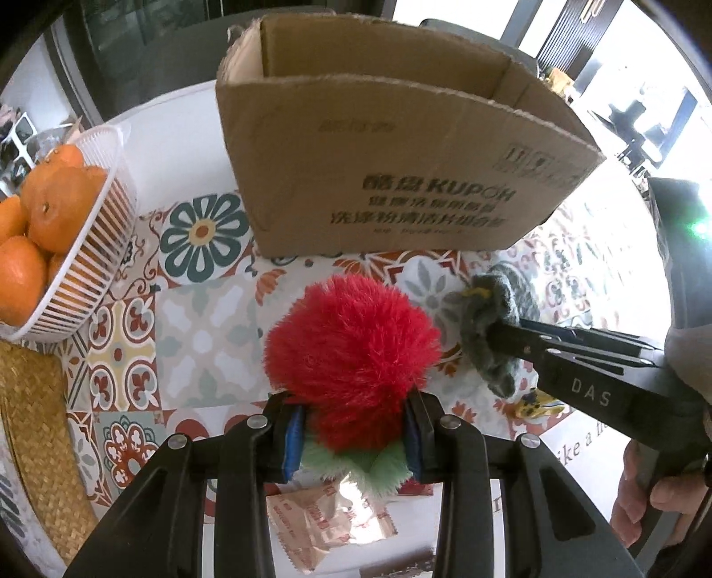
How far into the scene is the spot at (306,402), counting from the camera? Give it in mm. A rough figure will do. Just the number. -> 87
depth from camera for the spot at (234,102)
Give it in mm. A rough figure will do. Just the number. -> 75
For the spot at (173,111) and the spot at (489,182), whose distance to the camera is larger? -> spot at (173,111)
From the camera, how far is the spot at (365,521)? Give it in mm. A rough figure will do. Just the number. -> 141
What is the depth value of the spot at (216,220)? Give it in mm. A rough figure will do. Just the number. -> 219
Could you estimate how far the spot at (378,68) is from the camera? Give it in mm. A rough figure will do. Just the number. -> 172
